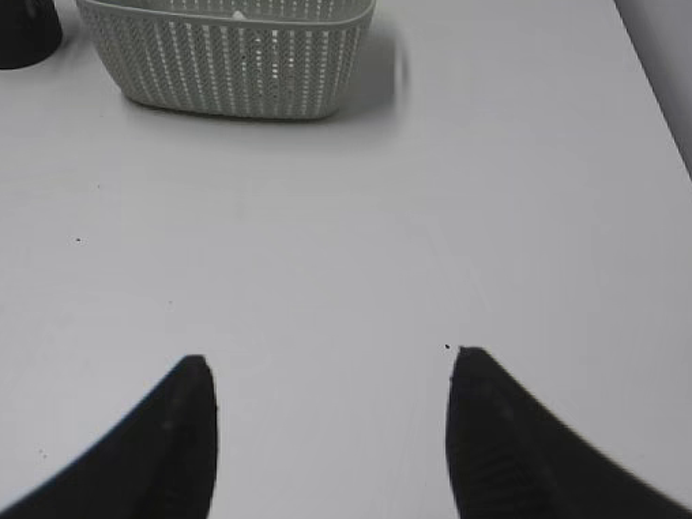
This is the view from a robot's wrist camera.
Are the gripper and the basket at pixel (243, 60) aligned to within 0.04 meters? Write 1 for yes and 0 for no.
0
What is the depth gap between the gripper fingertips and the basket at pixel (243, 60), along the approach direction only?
Close to 0.355 meters.
